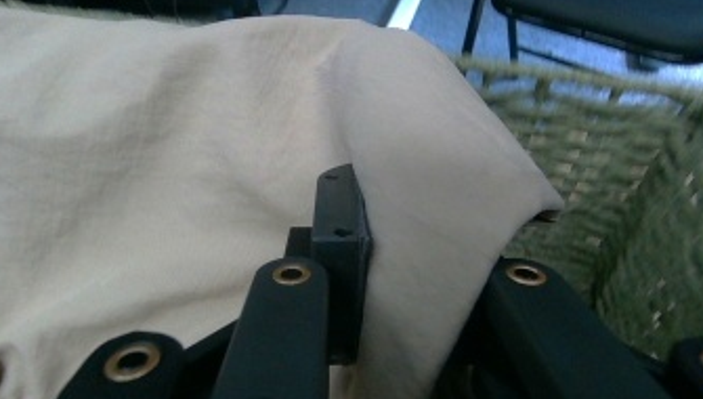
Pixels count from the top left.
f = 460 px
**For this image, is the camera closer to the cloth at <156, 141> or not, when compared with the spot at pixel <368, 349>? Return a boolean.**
false

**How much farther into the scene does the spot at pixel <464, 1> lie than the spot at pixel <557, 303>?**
Around 60.2 inches, I think.

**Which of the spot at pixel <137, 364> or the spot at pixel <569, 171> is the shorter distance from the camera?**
Closer: the spot at pixel <137, 364>

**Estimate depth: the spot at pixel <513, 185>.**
Maybe 3.4 inches.

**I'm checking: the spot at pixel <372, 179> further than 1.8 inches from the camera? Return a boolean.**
true

